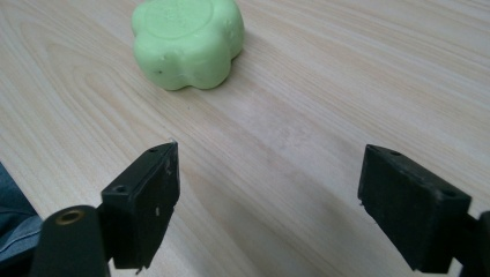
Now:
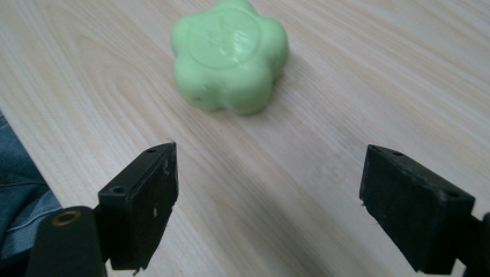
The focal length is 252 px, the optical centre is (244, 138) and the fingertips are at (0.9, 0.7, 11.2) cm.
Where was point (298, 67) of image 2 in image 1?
[257, 45]
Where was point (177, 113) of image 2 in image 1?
[145, 98]
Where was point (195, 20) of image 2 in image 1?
[152, 3]
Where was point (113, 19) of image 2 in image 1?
[83, 26]
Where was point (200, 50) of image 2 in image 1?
[157, 26]
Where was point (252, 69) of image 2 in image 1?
[206, 36]
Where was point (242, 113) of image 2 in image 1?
[206, 88]
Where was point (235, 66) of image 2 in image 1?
[190, 35]
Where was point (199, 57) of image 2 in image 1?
[156, 31]
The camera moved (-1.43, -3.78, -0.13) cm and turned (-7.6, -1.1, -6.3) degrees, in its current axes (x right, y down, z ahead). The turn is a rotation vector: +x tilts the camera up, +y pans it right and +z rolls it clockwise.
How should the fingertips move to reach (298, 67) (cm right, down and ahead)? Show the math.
In image 1: (257, 45)
Lens distortion: small
Corrected for the turn = (257, 45) rotated by (7.6, 1.1, 6.3) degrees = (275, 7)
Parallax in y = 7 - 67 = -60 px
Pixels from centre = 7 - 138 = -131 px
Depth = (focal length * move down - pixels from centre * move ahead) / parallax = (252 * (-3.78) - (-131) * (-0.13)) / (-60) = (-952.56 - 17.03) / (-60) = -969.59 / (-60) = 16.2 cm
Right of the camera = (x - centre x) * depth / focal length = (298 - 244) * 16.2 / 252 = 3.5 cm
Down from the camera = (y - centre y) * depth / focal length = (67 - 138) * 16.2 / 252 = -4.6 cm
Offset = (right, down, depth) - fingertips = (3.5, -4.6, 16.2) - (0.9, 0.7, 11.2) = (2.6, -5.3, 5.0) cm
Between the fingers? no
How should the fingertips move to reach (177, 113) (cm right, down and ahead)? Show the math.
In image 1: (145, 98)
Lens distortion: small
Corrected for the turn = (145, 98) rotated by (7.6, 1.1, 6.3) degrees = (154, 52)
Parallax in y = 52 - 113 = -61 px
Pixels from centre = 52 - 138 = -86 px
Depth = (focal length * move down - pixels from centre * move ahead) / parallax = (252 * (-3.78) - (-86) * (-0.13)) / (-61) = (-952.56 - 11.18) / (-61) = -963.74 / (-61) = 15.8 cm
Right of the camera = (x - centre x) * depth / focal length = (177 - 244) * 15.8 / 252 = -4.2 cm
Down from the camera = (y - centre y) * depth / focal length = (113 - 138) * 15.8 / 252 = -1.6 cm
Offset = (right, down, depth) - fingertips = (-4.2, -1.6, 15.8) - (0.9, 0.7, 11.2) = (-5.1, -2.3, 4.6) cm
Between the fingers? no
